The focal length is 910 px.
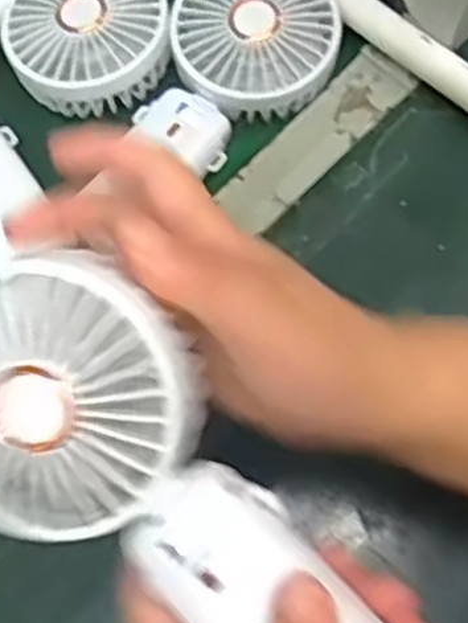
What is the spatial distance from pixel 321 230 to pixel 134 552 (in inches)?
8.51

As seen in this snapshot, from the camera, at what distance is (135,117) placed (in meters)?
0.47

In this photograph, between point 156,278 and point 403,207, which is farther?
point 403,207

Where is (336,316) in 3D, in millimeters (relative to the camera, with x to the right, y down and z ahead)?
(33, 1, 294)

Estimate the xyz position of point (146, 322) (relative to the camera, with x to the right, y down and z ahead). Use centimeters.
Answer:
(-2.6, 0.3, 26.7)

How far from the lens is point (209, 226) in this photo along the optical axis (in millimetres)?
304

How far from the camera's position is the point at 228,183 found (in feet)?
1.56

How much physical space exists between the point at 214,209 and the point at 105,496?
101 mm

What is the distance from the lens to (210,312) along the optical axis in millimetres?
280

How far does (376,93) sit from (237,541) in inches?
11.55

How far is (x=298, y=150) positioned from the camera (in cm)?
48.5

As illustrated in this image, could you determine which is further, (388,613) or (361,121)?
(361,121)

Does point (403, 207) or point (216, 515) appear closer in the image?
point (216, 515)

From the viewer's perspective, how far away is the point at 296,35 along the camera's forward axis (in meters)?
0.47

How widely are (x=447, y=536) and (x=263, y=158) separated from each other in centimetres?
20.9

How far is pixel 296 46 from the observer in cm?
46.8

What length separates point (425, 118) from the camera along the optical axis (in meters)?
0.48

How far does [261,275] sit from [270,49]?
0.22m

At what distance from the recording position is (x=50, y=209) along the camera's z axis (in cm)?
34.4

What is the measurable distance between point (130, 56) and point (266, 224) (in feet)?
0.36

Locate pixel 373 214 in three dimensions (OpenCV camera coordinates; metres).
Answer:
(0.070, -0.050, 0.462)
